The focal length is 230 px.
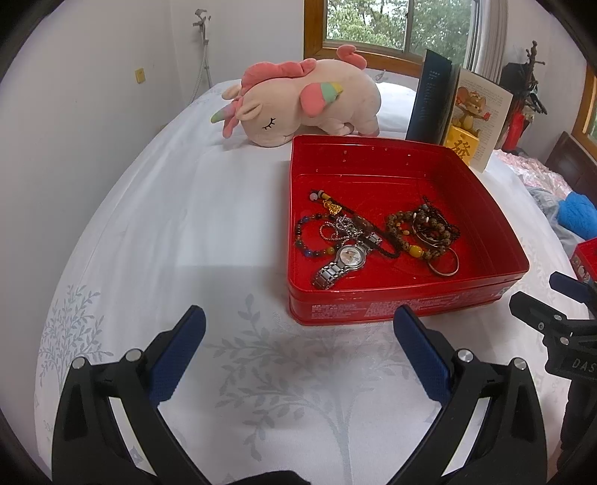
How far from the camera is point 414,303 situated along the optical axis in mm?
166

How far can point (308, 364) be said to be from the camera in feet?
0.575

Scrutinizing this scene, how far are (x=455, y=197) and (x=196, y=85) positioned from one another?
183.1 cm

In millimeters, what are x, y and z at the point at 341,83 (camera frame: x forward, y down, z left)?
(319, -280, -72)

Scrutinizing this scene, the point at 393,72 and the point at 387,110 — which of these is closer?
the point at 387,110

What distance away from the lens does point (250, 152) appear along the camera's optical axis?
384 millimetres

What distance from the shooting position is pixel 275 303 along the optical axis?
8.30 inches

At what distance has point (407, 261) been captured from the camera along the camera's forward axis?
0.777ft

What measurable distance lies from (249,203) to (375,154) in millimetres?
194

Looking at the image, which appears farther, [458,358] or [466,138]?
[466,138]

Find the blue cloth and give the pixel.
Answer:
(580, 218)

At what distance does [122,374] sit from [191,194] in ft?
1.024

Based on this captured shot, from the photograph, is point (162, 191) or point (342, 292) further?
point (162, 191)

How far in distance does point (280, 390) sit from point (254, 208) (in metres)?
0.215

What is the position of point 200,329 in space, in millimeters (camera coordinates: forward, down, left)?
(100, 41, 49)

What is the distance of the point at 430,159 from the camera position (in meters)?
0.302

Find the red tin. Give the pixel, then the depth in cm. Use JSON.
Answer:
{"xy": [373, 310], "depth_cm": 17.1}

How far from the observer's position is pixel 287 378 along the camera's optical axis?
0.168 m

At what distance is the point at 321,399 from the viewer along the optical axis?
0.512ft
